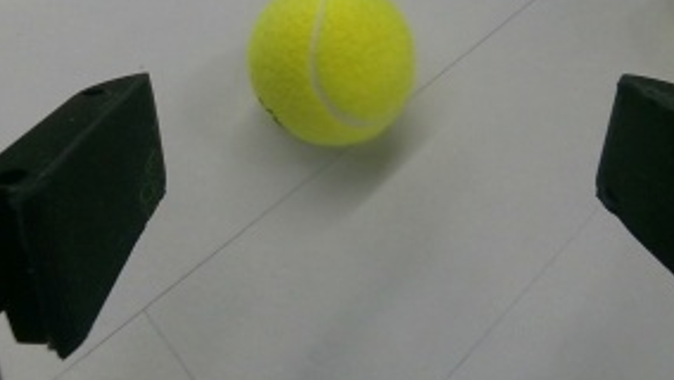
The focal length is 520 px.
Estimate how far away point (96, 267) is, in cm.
7.6
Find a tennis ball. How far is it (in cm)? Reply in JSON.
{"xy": [328, 48], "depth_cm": 17.8}
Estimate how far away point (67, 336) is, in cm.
7.0
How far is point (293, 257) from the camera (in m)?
0.202
